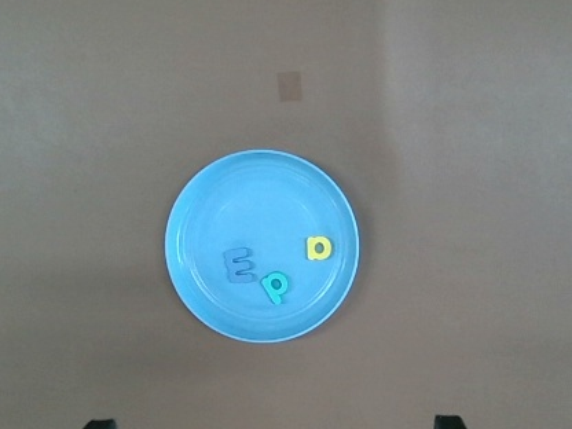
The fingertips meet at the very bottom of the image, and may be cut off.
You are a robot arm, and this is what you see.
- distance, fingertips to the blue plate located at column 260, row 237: 399 millimeters
